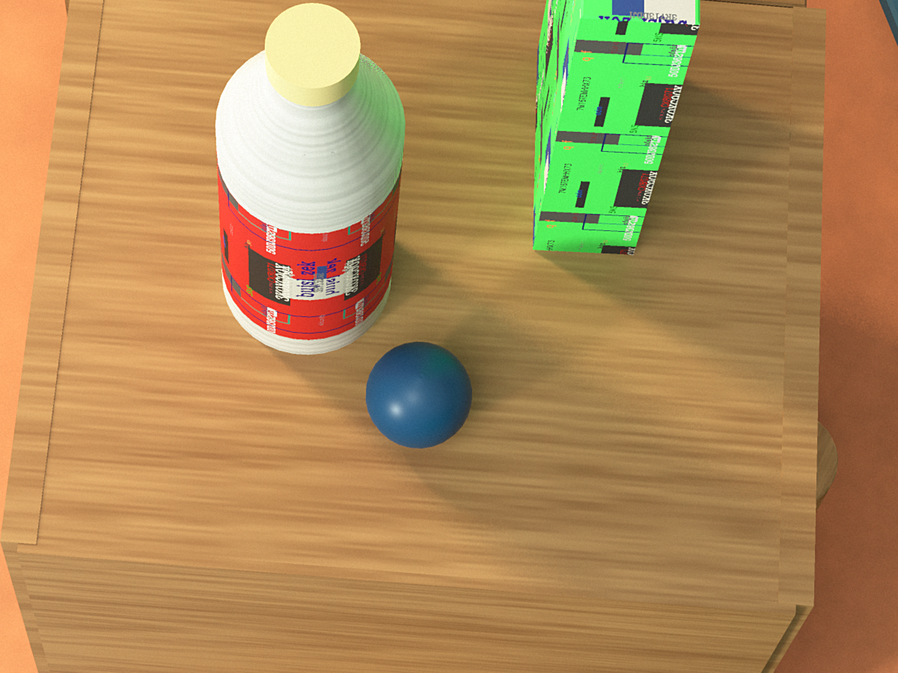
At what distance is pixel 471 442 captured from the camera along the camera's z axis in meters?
1.076

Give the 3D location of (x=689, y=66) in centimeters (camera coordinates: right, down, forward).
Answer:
(9.3, -10.5, 113.8)

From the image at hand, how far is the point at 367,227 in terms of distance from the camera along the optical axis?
3.261ft

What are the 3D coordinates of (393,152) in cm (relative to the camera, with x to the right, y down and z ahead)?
(-1.8, -6.1, 96.9)

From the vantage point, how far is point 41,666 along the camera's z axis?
1.211 metres

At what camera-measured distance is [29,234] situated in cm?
142.1

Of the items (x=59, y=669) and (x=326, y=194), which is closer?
(x=326, y=194)

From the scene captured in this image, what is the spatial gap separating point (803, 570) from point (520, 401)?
0.120 metres

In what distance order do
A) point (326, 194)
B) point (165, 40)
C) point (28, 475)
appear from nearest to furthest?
point (326, 194) < point (28, 475) < point (165, 40)

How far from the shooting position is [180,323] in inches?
42.80

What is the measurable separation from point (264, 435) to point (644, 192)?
165 mm

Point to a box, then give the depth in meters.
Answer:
(605, 116), 0.997 meters

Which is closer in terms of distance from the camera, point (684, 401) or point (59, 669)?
point (684, 401)

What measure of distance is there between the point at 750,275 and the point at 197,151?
21.4cm

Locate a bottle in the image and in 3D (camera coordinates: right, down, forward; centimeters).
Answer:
(308,185), at (-4.6, -4.9, 95.6)

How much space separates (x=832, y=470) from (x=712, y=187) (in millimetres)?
248

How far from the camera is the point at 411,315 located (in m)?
1.093

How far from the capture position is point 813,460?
108.1cm

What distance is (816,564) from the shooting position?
1.382 meters
